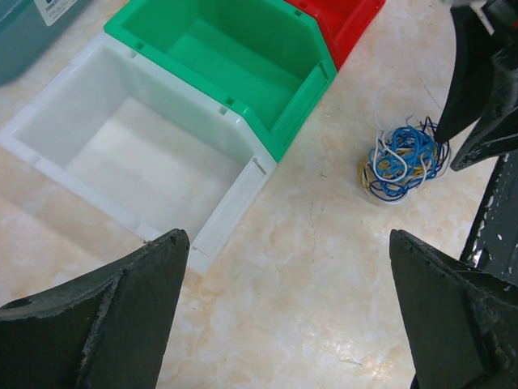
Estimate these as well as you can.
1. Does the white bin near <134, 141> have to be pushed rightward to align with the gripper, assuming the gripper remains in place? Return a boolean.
true
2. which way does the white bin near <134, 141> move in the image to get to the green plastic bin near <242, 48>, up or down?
up
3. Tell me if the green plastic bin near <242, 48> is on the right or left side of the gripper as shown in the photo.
left
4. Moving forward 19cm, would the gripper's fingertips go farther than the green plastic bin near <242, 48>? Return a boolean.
false
